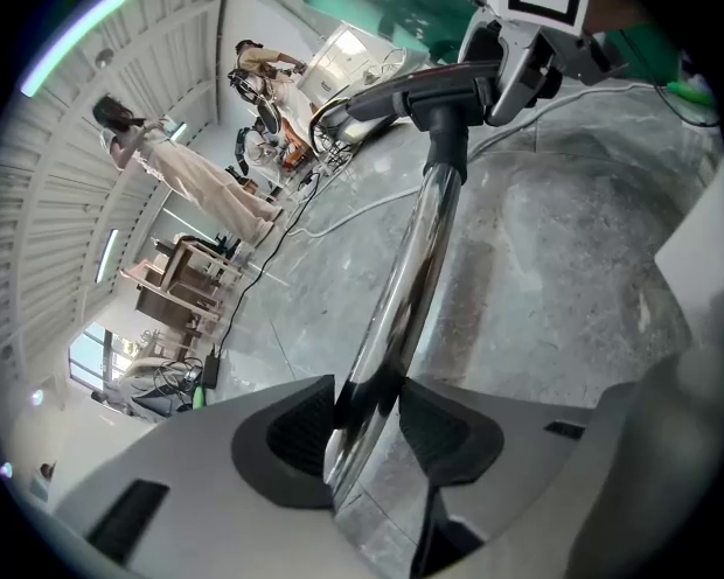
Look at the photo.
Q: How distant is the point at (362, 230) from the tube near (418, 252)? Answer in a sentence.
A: Measured in 3D, the distance from the tube near (418, 252) to the point at (362, 230) is 195 mm.
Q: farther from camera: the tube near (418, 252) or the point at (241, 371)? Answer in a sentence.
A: Of the tube near (418, 252) and the point at (241, 371), the one sitting further away is the point at (241, 371).
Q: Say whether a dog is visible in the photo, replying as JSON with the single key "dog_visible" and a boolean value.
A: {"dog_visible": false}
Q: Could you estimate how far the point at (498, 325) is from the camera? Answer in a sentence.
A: The point at (498, 325) sits 106 mm from the camera.
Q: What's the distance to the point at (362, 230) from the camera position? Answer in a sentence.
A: The distance between the camera and the point at (362, 230) comes out to 277 mm.
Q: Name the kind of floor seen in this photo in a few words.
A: A smooth grey concrete-like floor
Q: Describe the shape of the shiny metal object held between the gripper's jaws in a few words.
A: A long, thin cylinder
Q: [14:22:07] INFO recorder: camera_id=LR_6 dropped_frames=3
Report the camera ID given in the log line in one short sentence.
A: The camera ID is LR_6.
